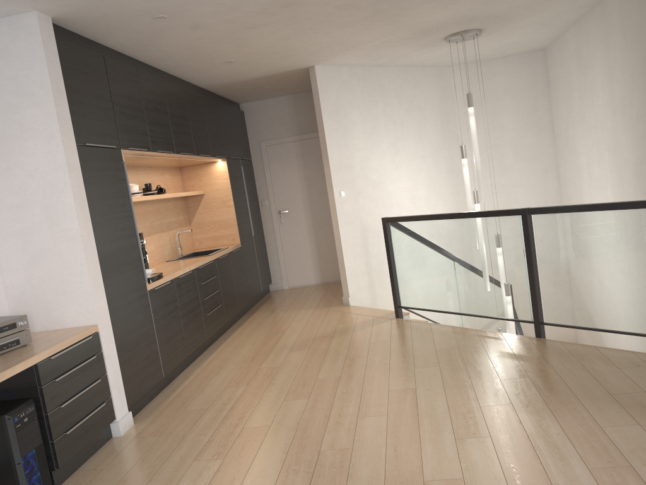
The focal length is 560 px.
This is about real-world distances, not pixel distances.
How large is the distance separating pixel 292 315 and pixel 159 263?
5.15 ft

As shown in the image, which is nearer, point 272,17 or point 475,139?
point 272,17

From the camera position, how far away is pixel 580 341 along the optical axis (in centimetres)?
751

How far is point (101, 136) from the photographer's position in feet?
12.9

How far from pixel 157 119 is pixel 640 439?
423cm

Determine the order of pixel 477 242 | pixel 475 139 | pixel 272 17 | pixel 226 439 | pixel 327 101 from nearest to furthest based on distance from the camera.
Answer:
1. pixel 226 439
2. pixel 272 17
3. pixel 477 242
4. pixel 475 139
5. pixel 327 101

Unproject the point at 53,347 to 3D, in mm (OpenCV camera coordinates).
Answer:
(-1499, 584, 3110)

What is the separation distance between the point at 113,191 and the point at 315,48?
2487mm

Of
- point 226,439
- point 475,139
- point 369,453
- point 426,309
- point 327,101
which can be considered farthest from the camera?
point 327,101

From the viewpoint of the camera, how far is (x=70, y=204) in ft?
11.5

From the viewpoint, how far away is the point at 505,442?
280 cm

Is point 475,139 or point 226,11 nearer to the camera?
point 226,11

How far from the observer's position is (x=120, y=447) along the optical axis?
3.46 meters

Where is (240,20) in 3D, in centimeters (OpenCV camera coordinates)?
(-61, -165, 417)

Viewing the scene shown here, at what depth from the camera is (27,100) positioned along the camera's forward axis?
3.45 m

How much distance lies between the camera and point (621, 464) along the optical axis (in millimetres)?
2457

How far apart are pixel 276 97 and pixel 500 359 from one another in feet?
16.9

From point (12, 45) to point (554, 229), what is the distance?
3788mm

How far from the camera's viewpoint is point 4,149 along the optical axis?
3507 millimetres

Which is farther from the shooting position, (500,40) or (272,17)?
(500,40)

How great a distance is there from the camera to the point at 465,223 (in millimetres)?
4671

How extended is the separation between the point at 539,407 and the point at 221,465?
1779 mm

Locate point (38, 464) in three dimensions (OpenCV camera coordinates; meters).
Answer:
(-1.48, 1.16, 2.92)
